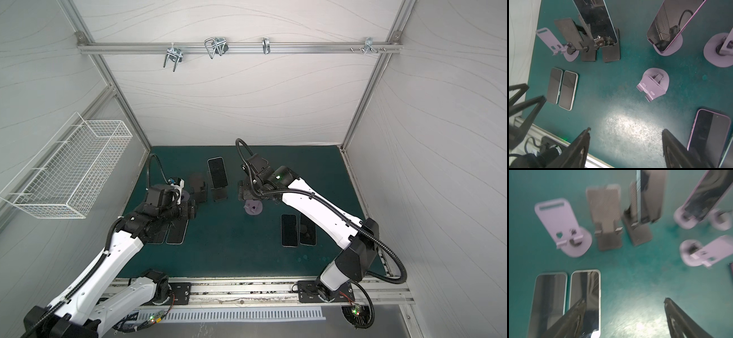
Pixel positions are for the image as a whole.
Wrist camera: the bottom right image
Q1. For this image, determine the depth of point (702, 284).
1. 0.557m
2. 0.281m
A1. 2

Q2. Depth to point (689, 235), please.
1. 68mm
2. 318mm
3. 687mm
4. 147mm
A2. 2

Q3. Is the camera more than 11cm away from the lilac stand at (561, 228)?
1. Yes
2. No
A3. 1

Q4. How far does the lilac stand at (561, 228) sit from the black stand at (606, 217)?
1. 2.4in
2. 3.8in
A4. 2

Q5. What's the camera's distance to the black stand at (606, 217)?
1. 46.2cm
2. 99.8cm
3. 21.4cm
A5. 3

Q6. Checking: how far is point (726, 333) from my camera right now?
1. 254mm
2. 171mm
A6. 1

